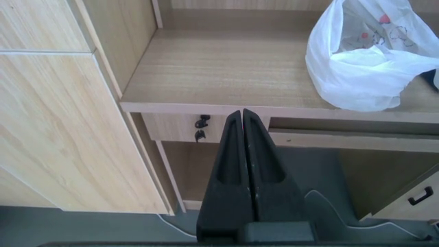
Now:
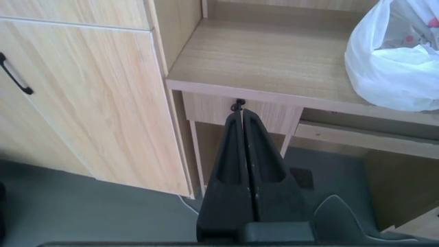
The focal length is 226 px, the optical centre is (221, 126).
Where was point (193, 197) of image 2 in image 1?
[172, 214]
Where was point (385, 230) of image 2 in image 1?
[364, 218]
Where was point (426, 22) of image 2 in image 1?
[378, 19]
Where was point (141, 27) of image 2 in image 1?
[81, 50]
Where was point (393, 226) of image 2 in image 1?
[370, 214]
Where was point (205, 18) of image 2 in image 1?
[160, 28]
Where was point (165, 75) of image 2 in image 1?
[119, 97]
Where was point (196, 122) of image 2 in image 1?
[163, 141]
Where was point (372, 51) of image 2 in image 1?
[331, 55]
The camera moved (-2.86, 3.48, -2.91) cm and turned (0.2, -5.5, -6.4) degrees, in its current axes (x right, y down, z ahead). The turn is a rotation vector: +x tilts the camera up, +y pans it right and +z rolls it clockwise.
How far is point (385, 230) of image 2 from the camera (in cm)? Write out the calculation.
In image 1: (364, 218)
Lens distortion: small
Without the rotation = (364, 218) rotated by (-0.2, 5.5, 6.4) degrees = (384, 243)
Parallax in y = 243 - 230 = 13 px
Pixels from centre = 243 - 126 = 117 px
Depth = (focal length × move down - pixels from centre × move ahead) / parallax = (226 × 3.48 - 117 × (-2.91)) / 13 = (786.48 - (-340.47)) / 13 = 1126.95 / 13 = 86.7 cm
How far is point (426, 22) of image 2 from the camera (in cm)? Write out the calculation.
In image 1: (378, 19)
Lens distortion: small
Without the rotation = (378, 19) rotated by (-0.2, 5.5, 6.4) degrees = (424, 32)
Parallax in y = 32 - 22 = 10 px
Pixels from centre = 32 - 126 = -94 px
Depth = (focal length × move down - pixels from centre × move ahead) / parallax = (226 × 3.48 - (-94) × (-2.91)) / 10 = (786.48 - 273.54) / 10 = 512.94 / 10 = 51.3 cm
